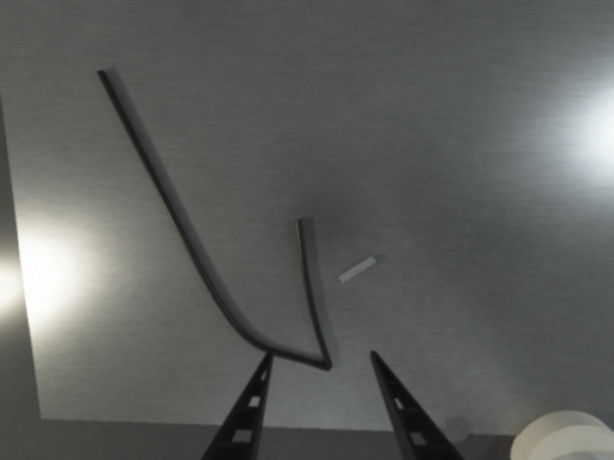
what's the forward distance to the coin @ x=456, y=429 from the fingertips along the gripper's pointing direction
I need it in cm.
Roughly 10.5 centimeters ahead of the tips.

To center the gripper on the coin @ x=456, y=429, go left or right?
Right.

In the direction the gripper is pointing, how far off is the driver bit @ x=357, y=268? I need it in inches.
Estimated 4.0 inches.

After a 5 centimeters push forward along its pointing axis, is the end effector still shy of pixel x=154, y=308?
Yep.

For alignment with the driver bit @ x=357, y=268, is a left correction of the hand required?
Nope.

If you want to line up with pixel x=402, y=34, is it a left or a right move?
The answer is right.

